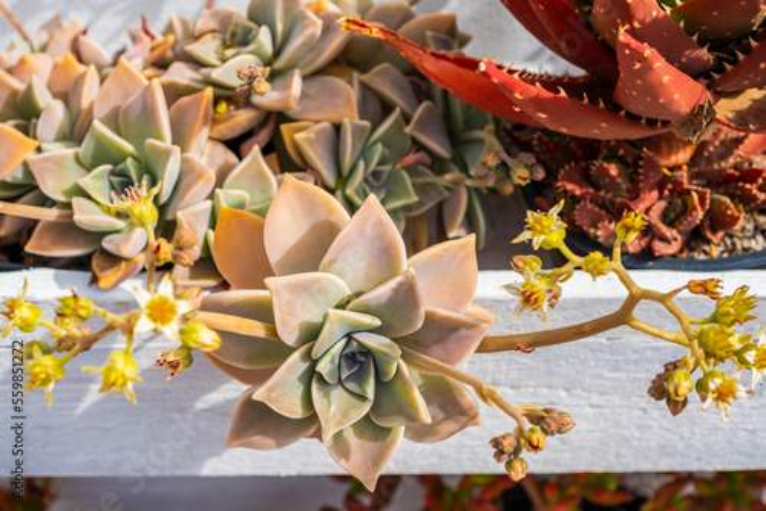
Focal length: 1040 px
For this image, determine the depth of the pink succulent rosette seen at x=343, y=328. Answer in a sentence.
The z-distance from the camera to the pink succulent rosette seen at x=343, y=328 is 0.335 meters.

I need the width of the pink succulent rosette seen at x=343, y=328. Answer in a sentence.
For the pink succulent rosette seen at x=343, y=328, the width is 0.104 meters.

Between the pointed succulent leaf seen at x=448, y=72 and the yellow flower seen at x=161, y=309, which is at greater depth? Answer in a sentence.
Between the pointed succulent leaf seen at x=448, y=72 and the yellow flower seen at x=161, y=309, the greater distance from the camera belongs to the pointed succulent leaf.

